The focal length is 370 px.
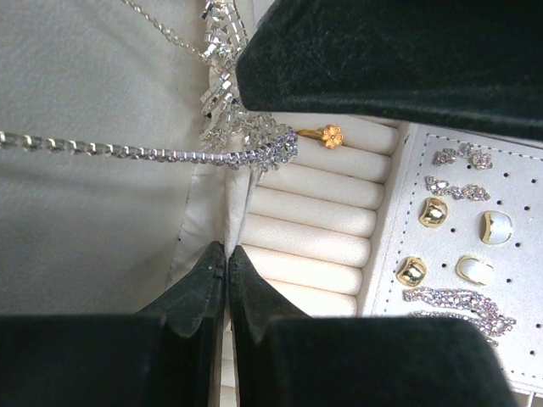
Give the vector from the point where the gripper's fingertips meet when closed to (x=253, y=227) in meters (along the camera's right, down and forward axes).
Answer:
(0.010, -0.008, 0.017)

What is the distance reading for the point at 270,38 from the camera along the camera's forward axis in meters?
0.075

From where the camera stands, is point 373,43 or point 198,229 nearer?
point 373,43

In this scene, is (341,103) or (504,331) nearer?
(341,103)

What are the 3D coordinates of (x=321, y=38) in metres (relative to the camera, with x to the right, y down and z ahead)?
(0.009, -0.031, 0.071)

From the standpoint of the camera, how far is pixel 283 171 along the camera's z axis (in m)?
0.166

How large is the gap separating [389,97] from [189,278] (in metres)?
0.068

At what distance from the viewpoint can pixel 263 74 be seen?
0.080m

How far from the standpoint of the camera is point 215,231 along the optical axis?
158mm

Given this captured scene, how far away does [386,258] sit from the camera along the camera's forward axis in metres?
0.167

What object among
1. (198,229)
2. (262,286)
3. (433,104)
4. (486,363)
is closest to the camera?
(486,363)

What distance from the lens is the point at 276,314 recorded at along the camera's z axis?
0.078 meters

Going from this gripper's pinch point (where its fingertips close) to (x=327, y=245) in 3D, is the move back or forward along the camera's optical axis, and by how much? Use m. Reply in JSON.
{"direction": "forward", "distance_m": 0.021}

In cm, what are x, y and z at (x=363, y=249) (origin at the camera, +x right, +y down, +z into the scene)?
(4.1, 2.1, 16.9)

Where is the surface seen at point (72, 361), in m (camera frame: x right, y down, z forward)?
(-0.017, 0.014, 0.029)

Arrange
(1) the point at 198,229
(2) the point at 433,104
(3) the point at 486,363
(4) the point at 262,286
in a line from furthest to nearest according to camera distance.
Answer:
(1) the point at 198,229, (4) the point at 262,286, (2) the point at 433,104, (3) the point at 486,363

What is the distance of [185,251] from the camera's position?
160mm

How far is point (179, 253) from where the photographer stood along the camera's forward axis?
0.523ft

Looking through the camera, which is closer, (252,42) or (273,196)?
(252,42)

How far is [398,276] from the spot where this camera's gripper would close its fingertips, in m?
0.077

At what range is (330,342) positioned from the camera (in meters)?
0.033

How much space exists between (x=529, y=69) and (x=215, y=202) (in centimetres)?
11.7

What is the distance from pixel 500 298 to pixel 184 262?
139 millimetres

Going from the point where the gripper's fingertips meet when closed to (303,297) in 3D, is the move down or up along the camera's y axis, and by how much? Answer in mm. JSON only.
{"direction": "down", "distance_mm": 23}

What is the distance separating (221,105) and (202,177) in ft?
0.126

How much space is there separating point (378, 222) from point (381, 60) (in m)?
0.112

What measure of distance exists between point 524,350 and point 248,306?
15.1cm
